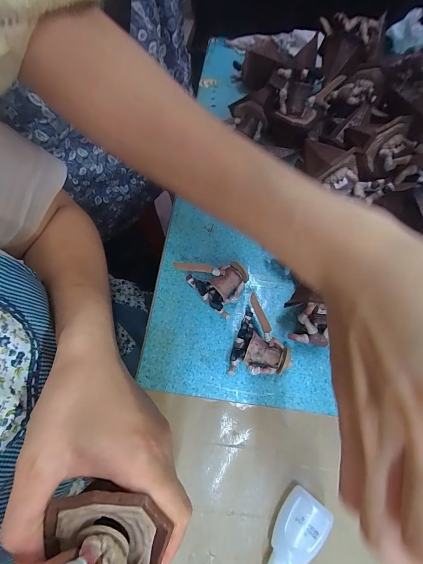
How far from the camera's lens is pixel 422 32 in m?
0.476

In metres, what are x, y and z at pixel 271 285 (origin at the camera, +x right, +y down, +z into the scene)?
(0.070, 0.004, 0.327)

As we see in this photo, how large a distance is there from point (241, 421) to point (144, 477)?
0.461 ft

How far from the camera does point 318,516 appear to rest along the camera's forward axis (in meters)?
0.224

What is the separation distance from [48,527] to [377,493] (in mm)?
161

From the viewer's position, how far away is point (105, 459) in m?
0.148

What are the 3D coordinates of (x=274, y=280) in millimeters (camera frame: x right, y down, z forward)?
(74, -1, 330)

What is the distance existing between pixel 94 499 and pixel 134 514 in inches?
0.83

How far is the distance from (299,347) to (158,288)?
169 mm

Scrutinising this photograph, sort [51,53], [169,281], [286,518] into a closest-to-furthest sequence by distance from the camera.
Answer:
[51,53], [286,518], [169,281]

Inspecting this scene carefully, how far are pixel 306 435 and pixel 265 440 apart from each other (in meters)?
0.039

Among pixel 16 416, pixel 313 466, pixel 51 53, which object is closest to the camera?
pixel 51 53

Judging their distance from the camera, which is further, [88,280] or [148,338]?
[148,338]

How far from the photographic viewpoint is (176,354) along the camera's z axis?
0.964ft

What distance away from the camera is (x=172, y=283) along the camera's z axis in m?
0.327

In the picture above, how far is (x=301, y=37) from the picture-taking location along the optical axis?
531mm

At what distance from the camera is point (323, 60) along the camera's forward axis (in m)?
0.420

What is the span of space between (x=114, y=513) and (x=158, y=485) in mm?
24

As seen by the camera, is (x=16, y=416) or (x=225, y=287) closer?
(x=16, y=416)

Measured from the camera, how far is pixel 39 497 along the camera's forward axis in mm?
144

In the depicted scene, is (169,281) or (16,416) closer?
(16,416)

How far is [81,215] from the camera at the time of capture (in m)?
0.316

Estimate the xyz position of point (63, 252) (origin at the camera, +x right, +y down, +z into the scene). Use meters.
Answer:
(-0.142, -0.028, 0.269)
